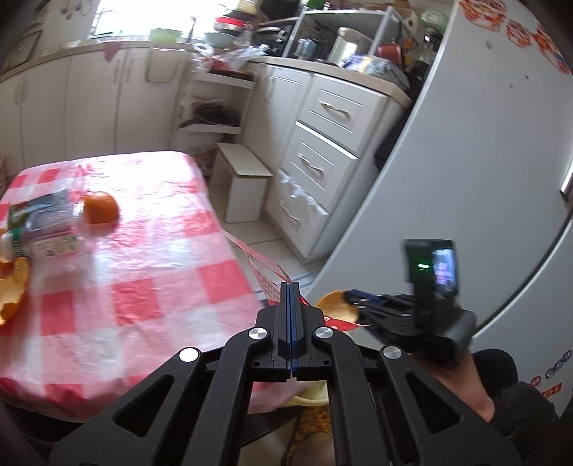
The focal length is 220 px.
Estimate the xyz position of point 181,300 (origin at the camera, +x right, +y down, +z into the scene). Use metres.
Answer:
(-0.112, 0.073, 0.213)

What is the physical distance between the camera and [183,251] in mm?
267

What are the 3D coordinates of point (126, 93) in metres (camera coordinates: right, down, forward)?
(-0.860, -0.757, 0.786)

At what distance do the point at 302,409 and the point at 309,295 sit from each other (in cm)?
35.7

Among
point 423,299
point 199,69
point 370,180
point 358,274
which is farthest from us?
point 199,69

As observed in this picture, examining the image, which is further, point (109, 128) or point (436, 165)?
point (109, 128)

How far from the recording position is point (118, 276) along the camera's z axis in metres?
0.201

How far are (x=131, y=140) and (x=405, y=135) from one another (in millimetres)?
1355

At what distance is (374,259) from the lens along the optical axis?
473 millimetres

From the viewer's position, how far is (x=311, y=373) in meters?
0.067

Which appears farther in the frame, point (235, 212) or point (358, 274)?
point (235, 212)

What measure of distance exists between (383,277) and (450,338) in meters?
0.350

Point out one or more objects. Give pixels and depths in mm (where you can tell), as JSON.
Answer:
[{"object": "cupboards", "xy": [89, 104]}, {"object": "counter", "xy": [341, 73], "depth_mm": 587}, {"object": "grey fridge", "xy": [476, 172]}]

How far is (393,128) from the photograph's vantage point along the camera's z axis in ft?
1.924

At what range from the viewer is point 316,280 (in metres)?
0.635

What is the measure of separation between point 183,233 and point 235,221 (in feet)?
2.437

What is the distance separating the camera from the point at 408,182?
15.12 inches

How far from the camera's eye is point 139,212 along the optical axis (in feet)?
0.958
